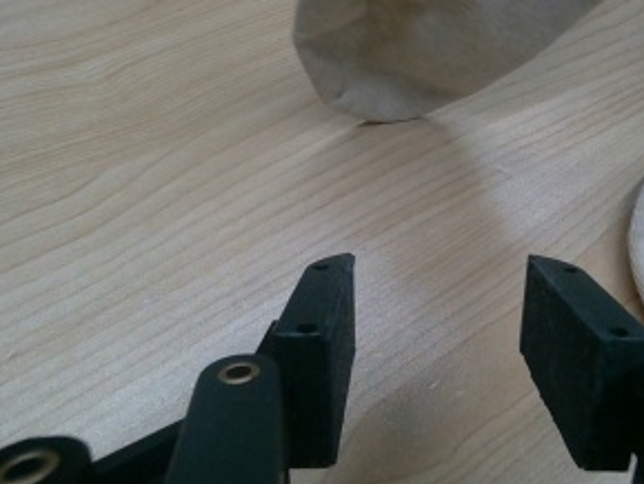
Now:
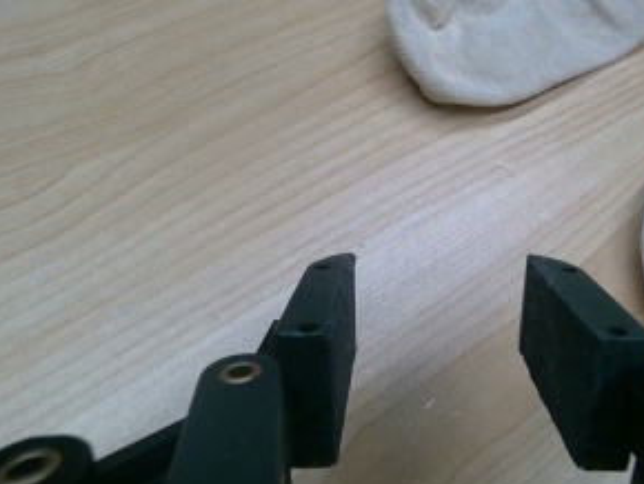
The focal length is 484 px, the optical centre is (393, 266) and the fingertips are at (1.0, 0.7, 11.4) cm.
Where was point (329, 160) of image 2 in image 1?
[342, 164]
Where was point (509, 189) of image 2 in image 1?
[508, 192]
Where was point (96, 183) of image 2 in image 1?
[127, 183]
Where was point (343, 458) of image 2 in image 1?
[352, 437]
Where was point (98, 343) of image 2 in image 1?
[131, 328]
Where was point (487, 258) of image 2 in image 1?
[487, 254]
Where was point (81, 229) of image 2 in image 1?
[113, 226]
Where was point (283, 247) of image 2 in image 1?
[300, 243]
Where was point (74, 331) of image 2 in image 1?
[109, 318]
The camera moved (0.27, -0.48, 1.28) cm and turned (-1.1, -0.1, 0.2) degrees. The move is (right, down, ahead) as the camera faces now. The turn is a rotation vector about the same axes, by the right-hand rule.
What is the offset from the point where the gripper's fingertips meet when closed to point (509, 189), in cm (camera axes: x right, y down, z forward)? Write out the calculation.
In image 1: (508, 192)
Lens distortion: small
With the camera's turn undone = (508, 192) rotated by (1.1, 0.1, -0.2) degrees = (509, 182)
Shift in y = 182 - 189 = -7 px, too small to triangulate
Depth by eye: about 16.2 cm
Right of the camera = (x - centre x) * depth / focal length = (509 - 393) * 16.2 / 484 = 3.9 cm
Down from the camera = (y - centre y) * depth / focal length = (189 - 266) * 16.2 / 484 = -2.6 cm
From the fingertips = (right, down, depth) - fingertips = (3.9, -2.6, 16.2) - (1.0, 0.7, 11.4) = (2.9, -3.3, 4.8) cm
If I closed now, would that point be between the fingertips? no
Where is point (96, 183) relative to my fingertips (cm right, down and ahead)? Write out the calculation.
In image 1: (127, 183)
Lens distortion: small
With the camera's turn undone = (127, 183) rotated by (1.1, 0.1, -0.2) degrees = (127, 174)
Shift in x = 127 - 96 = 31 px
Pixels from centre = 127 - 393 = -266 px
Depth = (focal length * move right - pixels from centre * move ahead) / shift = (484 * 0.27 - (-266) * 1.28) / 31 = (130.68 - (-340.48)) / 31 = 471.16 / 31 = 15.2 cm
Right of the camera = (x - centre x) * depth / focal length = (96 - 393) * 15.2 / 484 = -9.3 cm
Down from the camera = (y - centre y) * depth / focal length = (183 - 266) * 15.2 / 484 = -2.6 cm
From the fingertips = (right, down, depth) - fingertips = (-9.3, -2.6, 15.2) - (1.0, 0.7, 11.4) = (-10.3, -3.3, 3.8) cm
If I closed now, would that point be between the fingertips? no
